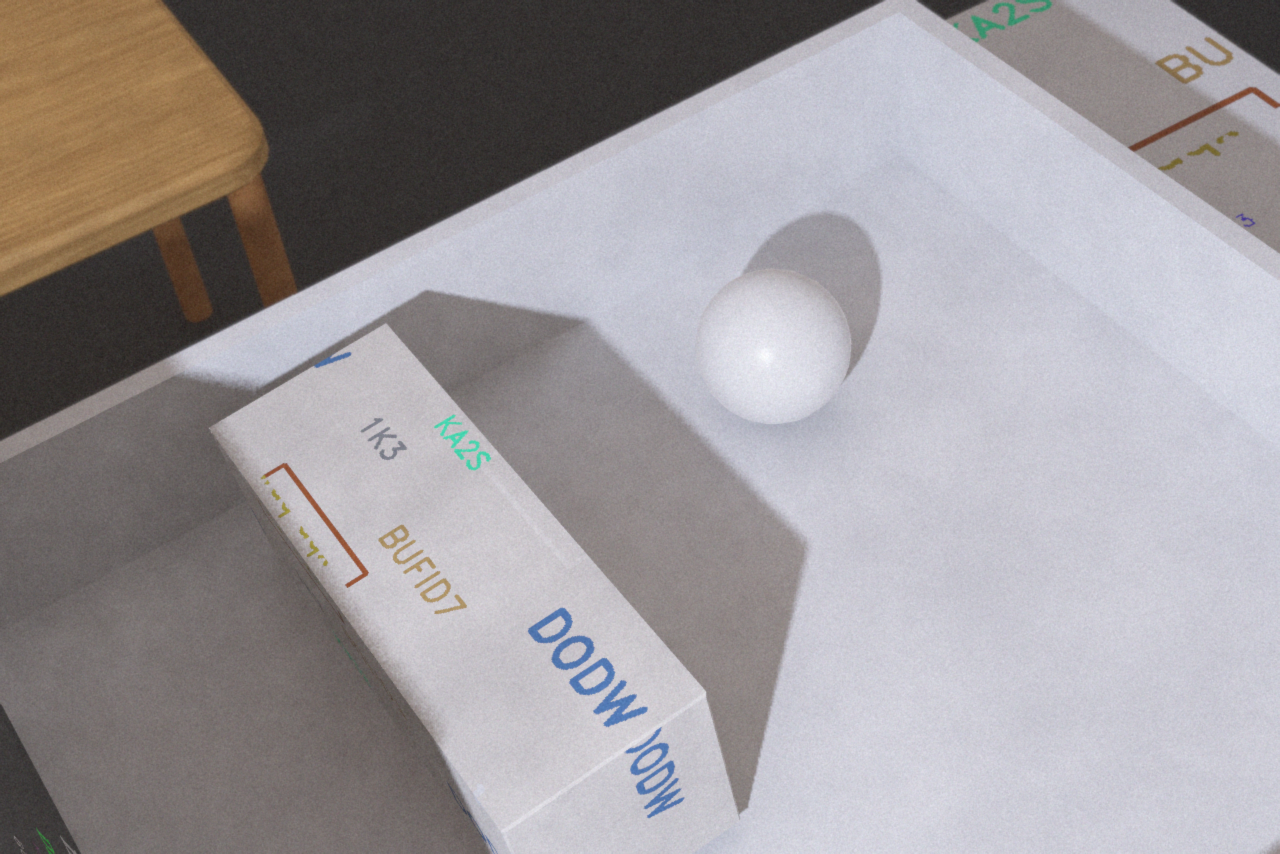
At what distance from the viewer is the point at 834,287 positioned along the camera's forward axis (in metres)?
0.780

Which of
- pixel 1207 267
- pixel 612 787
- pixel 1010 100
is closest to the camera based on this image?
pixel 612 787

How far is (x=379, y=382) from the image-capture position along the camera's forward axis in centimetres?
65.8

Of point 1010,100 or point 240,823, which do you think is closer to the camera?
point 240,823

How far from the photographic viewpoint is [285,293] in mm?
1517

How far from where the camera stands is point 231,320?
198.1 cm

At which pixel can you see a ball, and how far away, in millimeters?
(773, 346), 693 millimeters

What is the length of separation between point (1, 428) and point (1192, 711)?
1.508 m

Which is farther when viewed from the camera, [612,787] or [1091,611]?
[1091,611]

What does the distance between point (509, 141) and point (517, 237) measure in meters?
1.420

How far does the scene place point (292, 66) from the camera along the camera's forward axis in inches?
89.16

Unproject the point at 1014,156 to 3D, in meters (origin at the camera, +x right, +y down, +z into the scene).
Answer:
(0.144, -0.104, 0.757)

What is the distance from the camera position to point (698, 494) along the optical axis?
0.714 metres

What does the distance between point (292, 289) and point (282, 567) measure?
32.98 inches

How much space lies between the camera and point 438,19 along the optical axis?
2.298 metres

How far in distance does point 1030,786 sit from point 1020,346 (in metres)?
0.195

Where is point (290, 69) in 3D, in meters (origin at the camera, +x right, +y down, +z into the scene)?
(-0.401, -0.410, 2.261)

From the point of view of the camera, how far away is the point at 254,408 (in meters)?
0.661
